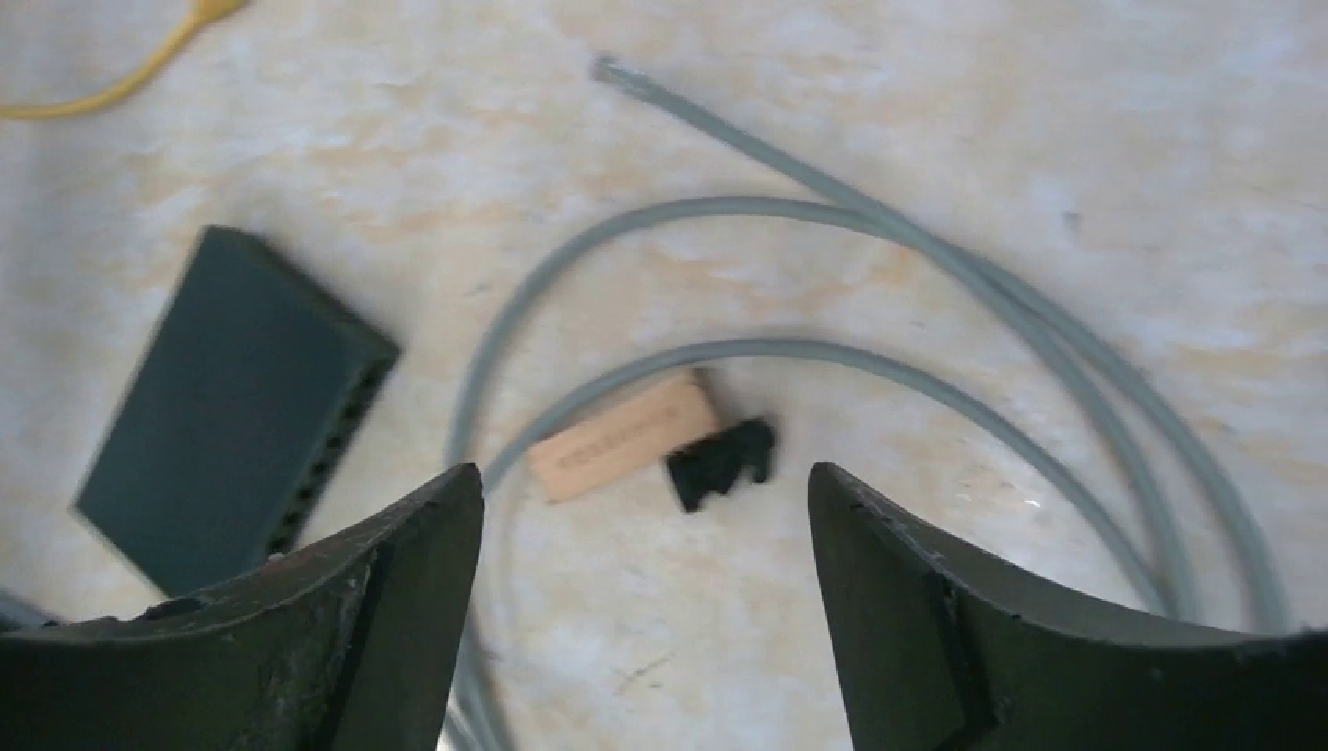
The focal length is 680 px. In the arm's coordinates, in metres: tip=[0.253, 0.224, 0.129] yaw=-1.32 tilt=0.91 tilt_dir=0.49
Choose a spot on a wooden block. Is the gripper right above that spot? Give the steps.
Wooden block: at (666, 418)
Where the gripper would land: (731, 439)
Offset right in the image ≈ -0.024 m
Offset up in the image ≈ 0.007 m
Image right, in the arm's axes = (cos(yaw), sin(yaw)) = (cos(-1.32), sin(-1.32)) = (0.248, -0.969)
Image up, in the arm's axes = (-sin(yaw), cos(yaw)) = (0.969, 0.248)
Move = offset right × image right + offset up × image up = -0.024 × (0.248, -0.969) + 0.007 × (0.969, 0.248) = (0.001, 0.025) m
New position = tip + move = (0.253, 0.224) + (0.001, 0.025) = (0.254, 0.249) m
Distance to move = √(0.001² + 0.025²) = 0.025 m
Lined up (within 0.02 m)? 0.025 ≥ 0.02, so no
